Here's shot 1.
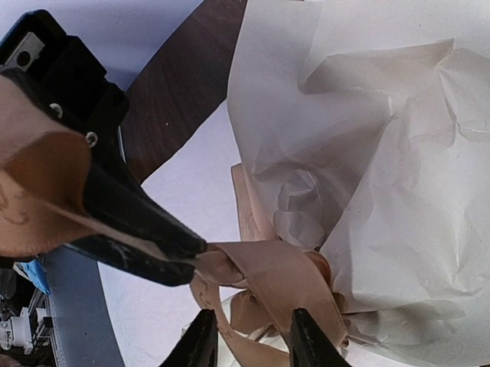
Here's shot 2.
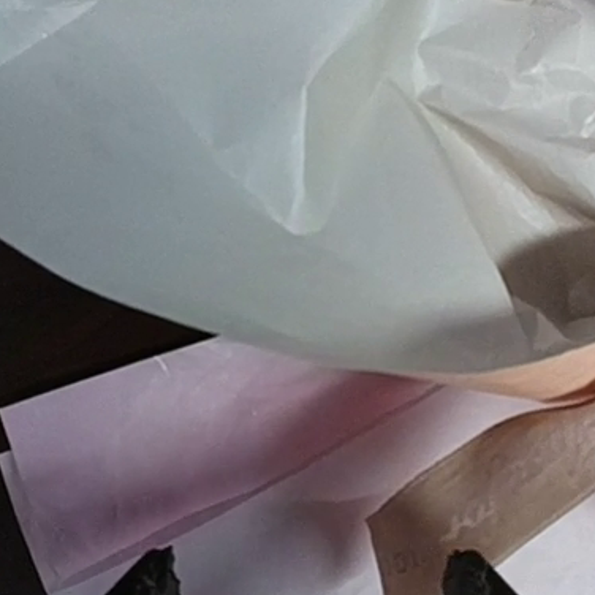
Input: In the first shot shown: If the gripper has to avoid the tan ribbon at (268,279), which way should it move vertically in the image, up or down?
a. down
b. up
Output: a. down
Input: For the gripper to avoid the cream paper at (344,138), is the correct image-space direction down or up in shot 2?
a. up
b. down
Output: b. down
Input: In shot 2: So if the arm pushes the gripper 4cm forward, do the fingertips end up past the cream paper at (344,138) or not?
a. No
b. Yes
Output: a. No
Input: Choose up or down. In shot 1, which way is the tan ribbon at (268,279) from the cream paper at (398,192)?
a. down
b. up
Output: a. down
